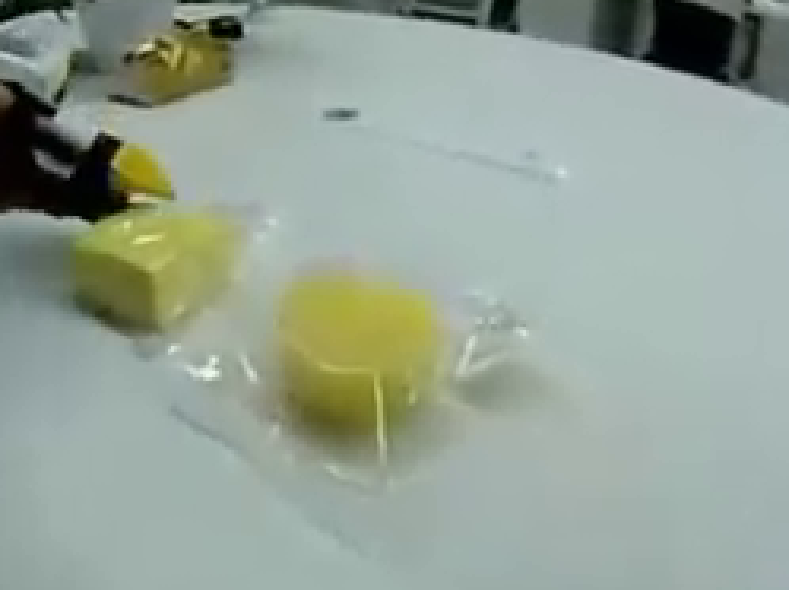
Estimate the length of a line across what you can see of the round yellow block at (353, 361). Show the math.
Physical span ≈ 7.9 cm
Edge pixels: (330, 432), (381, 279)
Apparent span = √((381 − 330)² + (432 − 279)²) = 161 px
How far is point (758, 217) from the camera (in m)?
0.508
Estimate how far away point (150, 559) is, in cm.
25.3
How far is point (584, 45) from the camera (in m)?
2.737
